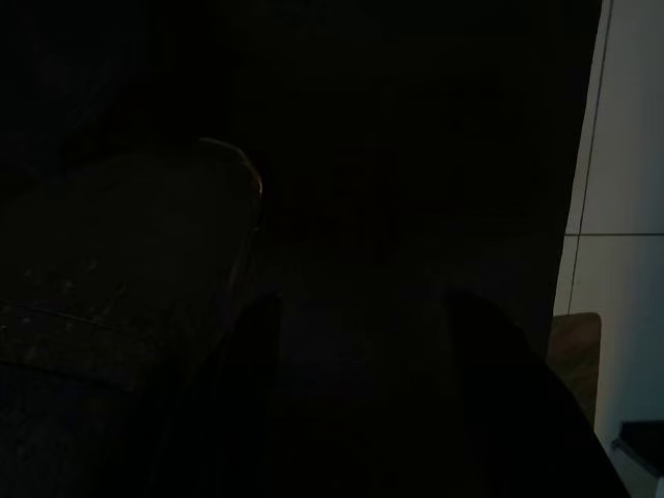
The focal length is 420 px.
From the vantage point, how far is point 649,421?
103.9 cm

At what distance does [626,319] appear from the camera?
1003mm

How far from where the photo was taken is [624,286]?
99.4cm

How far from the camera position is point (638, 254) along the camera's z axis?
99.0 cm

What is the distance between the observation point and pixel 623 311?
1.000 m

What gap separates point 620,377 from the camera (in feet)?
3.340
